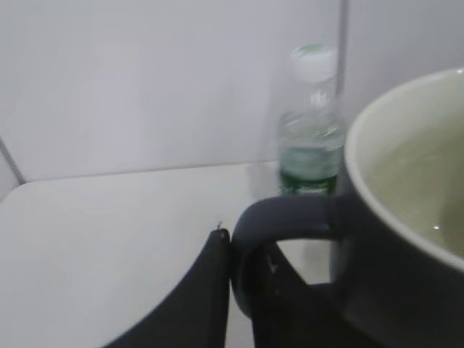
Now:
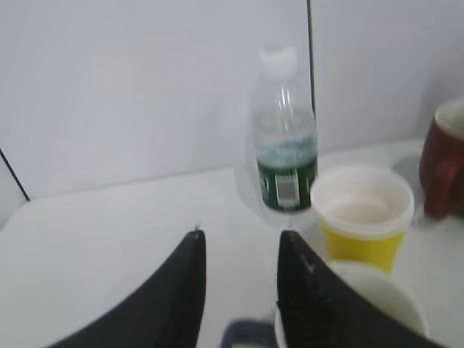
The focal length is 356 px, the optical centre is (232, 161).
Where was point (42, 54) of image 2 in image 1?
[44, 26]
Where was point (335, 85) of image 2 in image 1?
[367, 85]
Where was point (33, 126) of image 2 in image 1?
[32, 105]
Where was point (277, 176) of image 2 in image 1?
[302, 187]
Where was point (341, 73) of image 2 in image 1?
[376, 72]
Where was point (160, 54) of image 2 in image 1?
[177, 36]
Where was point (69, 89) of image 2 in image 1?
[72, 67]
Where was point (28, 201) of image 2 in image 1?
[22, 183]
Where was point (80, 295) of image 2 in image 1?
[73, 300]
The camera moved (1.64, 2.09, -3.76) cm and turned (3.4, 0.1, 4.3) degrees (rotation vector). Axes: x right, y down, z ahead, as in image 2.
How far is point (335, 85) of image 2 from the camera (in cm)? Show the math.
In image 1: (367, 85)
Lens distortion: small
With the camera's turn undone = (367, 85) rotated by (-3.4, -0.1, -4.3) degrees = (360, 97)
Parallax in x = 360 - 335 = 25 px
Pixels from centre = 360 - 232 = 128 px
Depth = (focal length × move right - pixels from centre × move ahead) / parallax = (356 × 1.64 - 128 × (-3.76)) / 25 = (583.84 - (-481.28)) / 25 = 1065.12 / 25 = 42.6 cm
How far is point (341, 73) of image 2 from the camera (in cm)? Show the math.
In image 1: (376, 72)
Lens distortion: small
With the camera's turn undone = (376, 72) rotated by (-3.4, -0.1, -4.3) degrees = (367, 84)
Parallax in x = 367 - 341 = 26 px
Pixels from centre = 367 - 232 = 135 px
Depth = (focal length × move right - pixels from centre × move ahead) / parallax = (356 × 1.64 - 135 × (-3.76)) / 26 = (583.84 - (-507.6)) / 26 = 1091.44 / 26 = 42.0 cm
